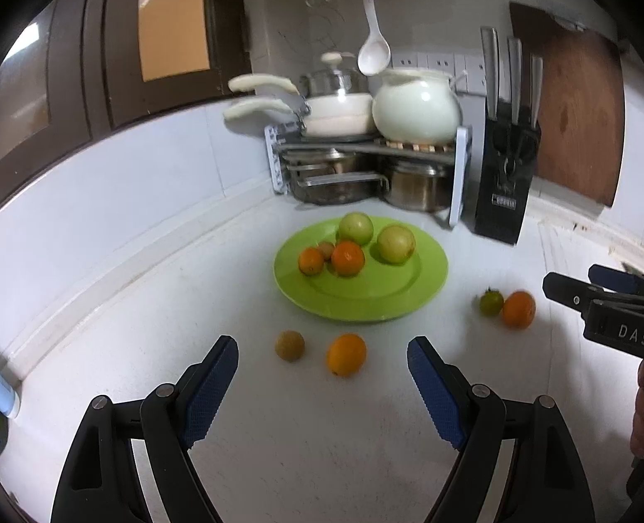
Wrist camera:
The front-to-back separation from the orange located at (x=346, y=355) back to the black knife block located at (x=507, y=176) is 4.1 inches.
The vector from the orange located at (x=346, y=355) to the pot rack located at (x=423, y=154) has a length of 12.4 inches.
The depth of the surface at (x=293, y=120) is 22.2 inches.
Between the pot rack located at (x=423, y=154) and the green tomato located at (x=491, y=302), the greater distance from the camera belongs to the pot rack.
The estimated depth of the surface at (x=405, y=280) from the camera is 11.5 inches.
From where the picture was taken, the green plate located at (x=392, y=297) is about 10.5 inches away.
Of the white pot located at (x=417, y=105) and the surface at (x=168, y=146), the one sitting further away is the surface at (x=168, y=146).
